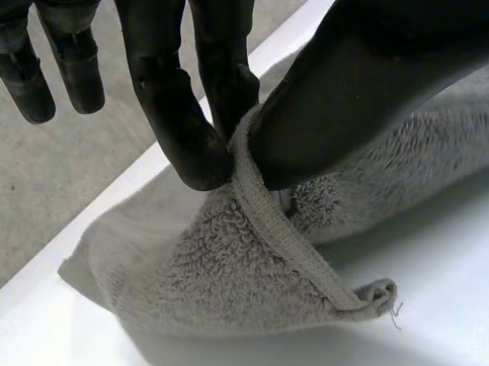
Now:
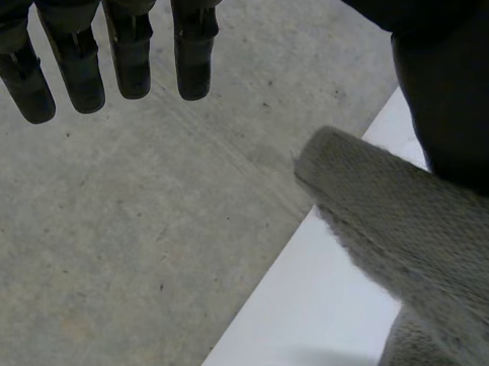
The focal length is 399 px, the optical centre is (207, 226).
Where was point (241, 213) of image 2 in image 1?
[92, 138]
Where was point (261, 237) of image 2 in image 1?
[106, 160]
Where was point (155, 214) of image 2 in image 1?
[14, 126]
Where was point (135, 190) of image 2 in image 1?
out of view
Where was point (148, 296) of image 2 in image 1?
out of view
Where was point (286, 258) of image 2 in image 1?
[120, 181]
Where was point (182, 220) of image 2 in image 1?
[38, 135]
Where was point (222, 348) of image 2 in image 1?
[56, 241]
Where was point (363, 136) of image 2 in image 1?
hidden
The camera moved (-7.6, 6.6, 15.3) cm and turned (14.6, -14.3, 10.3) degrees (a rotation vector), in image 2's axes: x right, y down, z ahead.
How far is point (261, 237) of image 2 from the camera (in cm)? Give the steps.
In image 1: (106, 160)
Lens distortion: small
With the camera's turn undone = (106, 160) rotated by (-14.6, 14.3, -10.3) degrees = (207, 272)
Disparity in x = 207 - 261 = -54 px
Pixels from centre = 207 - 207 = 0 px
Depth = (focal length * move right - pixels from centre * move ahead) / disparity = (399 * (-7.6) - 0 * 15.3) / (-54) = (-3032.4 - 0) / (-54) = -3032.4 / (-54) = 56.2 cm
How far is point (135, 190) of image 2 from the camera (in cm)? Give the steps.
In image 1: out of view, so can't triangulate
Estimated depth ~ 51.9 cm
